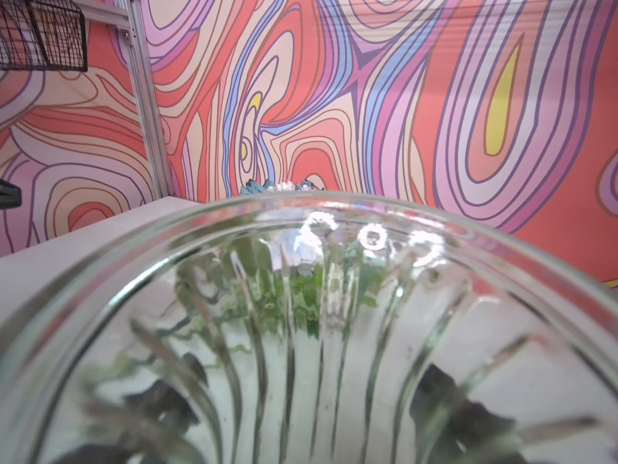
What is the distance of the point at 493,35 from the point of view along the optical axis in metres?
0.37

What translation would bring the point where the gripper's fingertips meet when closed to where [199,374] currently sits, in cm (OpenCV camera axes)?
(-5.0, 1.4, 3.0)

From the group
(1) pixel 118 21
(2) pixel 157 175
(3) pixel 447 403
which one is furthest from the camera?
(2) pixel 157 175

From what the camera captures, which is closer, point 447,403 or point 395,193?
point 447,403

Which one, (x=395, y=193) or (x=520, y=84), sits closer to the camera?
(x=520, y=84)

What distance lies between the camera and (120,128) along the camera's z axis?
61.2 cm

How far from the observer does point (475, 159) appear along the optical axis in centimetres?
42.8

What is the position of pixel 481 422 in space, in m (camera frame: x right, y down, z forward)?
(0.044, 0.046, 0.067)

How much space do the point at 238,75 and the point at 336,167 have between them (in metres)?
0.28

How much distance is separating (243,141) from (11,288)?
451mm

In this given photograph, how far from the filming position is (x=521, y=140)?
15.62 inches

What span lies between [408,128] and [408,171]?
0.07 metres

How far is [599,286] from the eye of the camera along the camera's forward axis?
0.09m

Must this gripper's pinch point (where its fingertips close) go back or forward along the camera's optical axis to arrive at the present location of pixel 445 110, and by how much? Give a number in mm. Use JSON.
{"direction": "forward", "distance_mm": 328}

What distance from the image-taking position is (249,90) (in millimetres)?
549

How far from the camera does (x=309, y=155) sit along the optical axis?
54.4cm

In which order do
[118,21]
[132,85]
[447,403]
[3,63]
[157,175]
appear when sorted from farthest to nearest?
[157,175] → [132,85] → [118,21] → [3,63] → [447,403]

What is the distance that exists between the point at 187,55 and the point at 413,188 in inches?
22.10

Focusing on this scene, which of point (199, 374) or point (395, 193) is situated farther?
point (395, 193)

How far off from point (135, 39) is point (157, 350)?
73.7 cm

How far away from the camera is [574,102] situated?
361 millimetres

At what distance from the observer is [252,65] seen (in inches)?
20.76

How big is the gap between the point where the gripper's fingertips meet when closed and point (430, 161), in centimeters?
45.2

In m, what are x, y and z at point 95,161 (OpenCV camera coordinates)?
(-0.485, -0.151, 0.580)

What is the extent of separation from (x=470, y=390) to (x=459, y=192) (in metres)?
0.41

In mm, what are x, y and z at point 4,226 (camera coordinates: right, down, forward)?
(-563, -11, 467)

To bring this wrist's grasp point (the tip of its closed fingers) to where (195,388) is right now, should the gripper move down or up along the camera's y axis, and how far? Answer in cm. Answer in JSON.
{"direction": "down", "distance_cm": 1.9}
